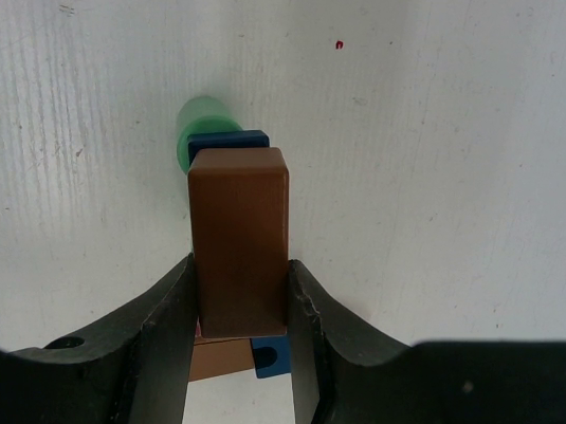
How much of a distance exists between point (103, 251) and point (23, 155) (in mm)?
65

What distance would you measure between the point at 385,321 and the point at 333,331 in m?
0.229

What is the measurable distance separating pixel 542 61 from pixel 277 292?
0.723 ft

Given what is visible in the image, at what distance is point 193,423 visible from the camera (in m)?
0.293

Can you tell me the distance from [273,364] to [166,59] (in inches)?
7.12

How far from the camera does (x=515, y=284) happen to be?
30.9cm

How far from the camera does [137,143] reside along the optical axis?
0.213 metres

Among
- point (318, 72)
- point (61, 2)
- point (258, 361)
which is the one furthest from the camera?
point (258, 361)

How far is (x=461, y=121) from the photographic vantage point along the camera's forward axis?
0.819 feet

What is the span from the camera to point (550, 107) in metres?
0.259

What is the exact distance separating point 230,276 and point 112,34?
0.137 m

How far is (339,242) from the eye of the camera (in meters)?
0.262

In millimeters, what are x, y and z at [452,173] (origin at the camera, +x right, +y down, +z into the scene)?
(105, -24, 262)

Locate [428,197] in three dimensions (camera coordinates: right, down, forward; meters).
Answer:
(0.091, -0.009, 0.265)

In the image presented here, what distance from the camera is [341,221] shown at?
0.843ft

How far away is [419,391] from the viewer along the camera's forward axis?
0.034 metres

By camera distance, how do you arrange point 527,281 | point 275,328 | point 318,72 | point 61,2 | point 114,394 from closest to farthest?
point 114,394 < point 275,328 < point 61,2 < point 318,72 < point 527,281

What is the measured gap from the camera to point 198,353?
0.765 feet

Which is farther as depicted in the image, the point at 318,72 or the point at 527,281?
the point at 527,281

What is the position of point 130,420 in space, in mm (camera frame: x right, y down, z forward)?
(-24, 33, 64)

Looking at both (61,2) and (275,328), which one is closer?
(275,328)

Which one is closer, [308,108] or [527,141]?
[308,108]

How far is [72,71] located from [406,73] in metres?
0.173
